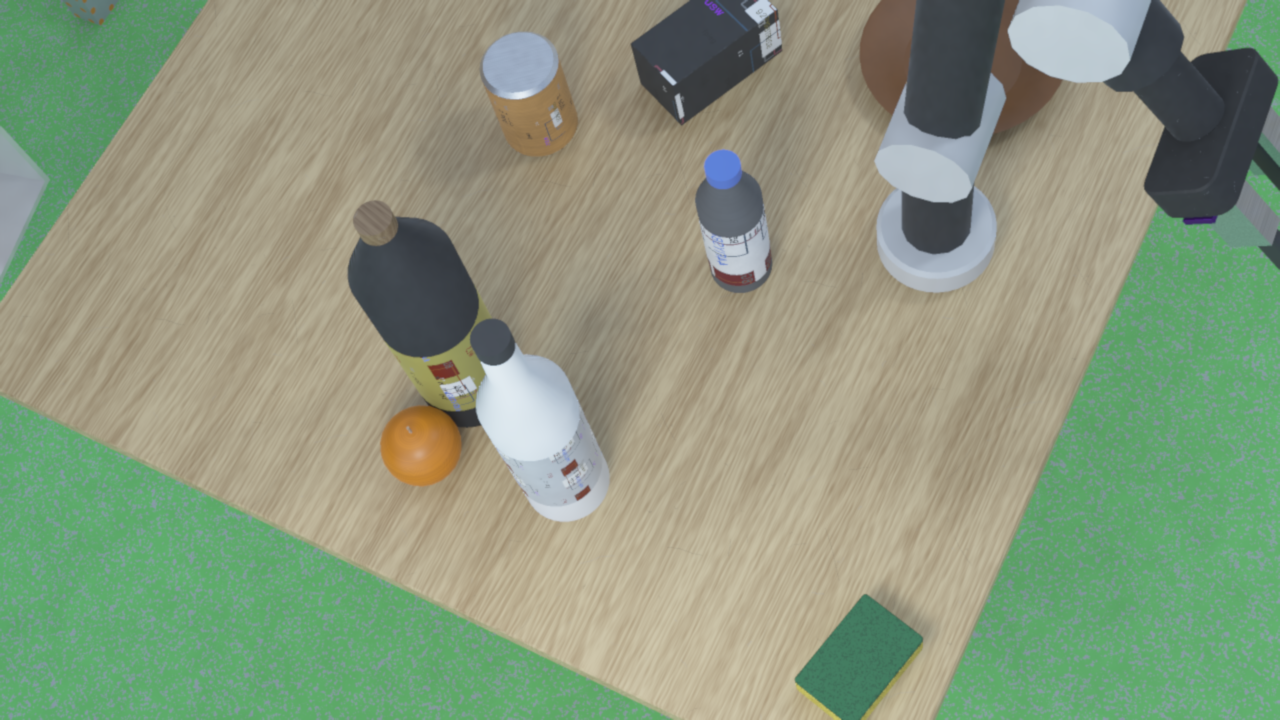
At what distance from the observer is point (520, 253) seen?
1.542 meters

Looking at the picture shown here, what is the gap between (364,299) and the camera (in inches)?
49.94

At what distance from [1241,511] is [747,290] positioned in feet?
3.022

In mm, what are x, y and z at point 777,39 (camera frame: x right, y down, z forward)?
(132, -308, 1570)

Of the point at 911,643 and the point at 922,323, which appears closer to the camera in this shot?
the point at 911,643

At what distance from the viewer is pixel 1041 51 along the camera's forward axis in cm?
108.2

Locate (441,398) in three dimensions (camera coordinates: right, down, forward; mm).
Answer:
(-172, 33, 1416)

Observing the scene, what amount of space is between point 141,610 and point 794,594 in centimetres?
119.3

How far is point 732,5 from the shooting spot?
1.540 m

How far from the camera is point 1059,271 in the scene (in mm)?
1455

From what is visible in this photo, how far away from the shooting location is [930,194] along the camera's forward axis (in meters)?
1.321

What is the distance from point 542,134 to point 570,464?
372 millimetres

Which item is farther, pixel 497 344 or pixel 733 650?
pixel 733 650

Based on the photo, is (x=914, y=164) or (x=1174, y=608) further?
(x=1174, y=608)

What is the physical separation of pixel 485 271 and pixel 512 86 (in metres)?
0.176

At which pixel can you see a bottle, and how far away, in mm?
(538, 426), 1248 mm

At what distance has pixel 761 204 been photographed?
1387 mm

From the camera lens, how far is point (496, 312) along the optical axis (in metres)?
1.520
